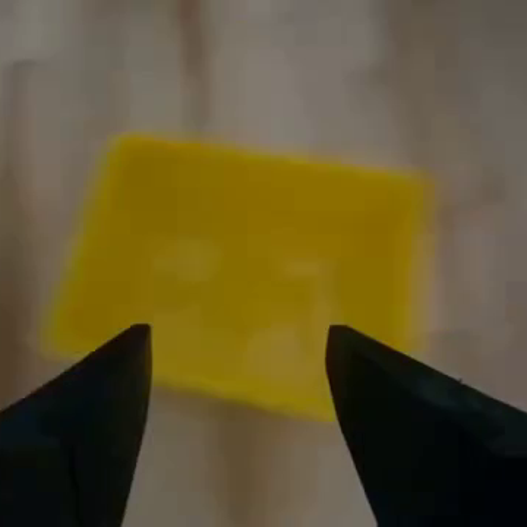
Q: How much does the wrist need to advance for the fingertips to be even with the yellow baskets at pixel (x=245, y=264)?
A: 17.5cm in the pointing direction.
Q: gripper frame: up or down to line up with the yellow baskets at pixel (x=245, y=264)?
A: The gripper should go down.
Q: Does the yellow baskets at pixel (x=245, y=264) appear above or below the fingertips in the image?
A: In the image, the yellow baskets at pixel (x=245, y=264) is above the fingertips.
